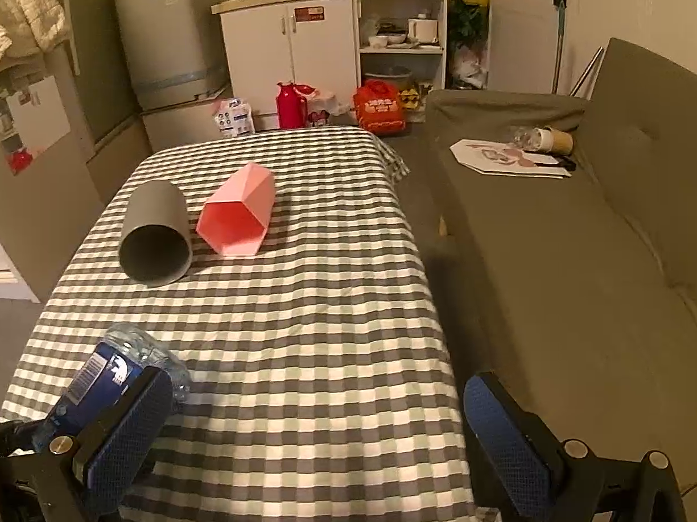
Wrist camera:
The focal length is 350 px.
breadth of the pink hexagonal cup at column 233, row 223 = 6.0 cm
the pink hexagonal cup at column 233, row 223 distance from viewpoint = 33.2 cm
